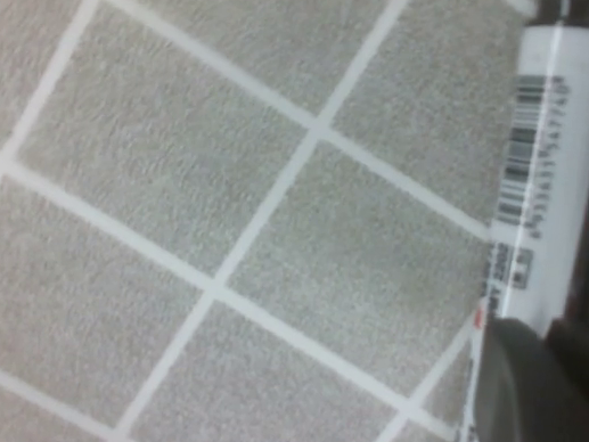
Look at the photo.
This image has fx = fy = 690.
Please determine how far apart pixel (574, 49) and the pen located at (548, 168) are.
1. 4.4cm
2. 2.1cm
2
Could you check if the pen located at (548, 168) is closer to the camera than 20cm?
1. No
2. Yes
2
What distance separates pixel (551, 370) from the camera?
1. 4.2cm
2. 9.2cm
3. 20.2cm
2
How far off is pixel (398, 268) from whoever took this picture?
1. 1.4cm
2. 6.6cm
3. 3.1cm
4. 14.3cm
4
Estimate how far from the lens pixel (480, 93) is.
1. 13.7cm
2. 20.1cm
1
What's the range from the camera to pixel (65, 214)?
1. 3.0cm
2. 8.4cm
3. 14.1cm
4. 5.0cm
3
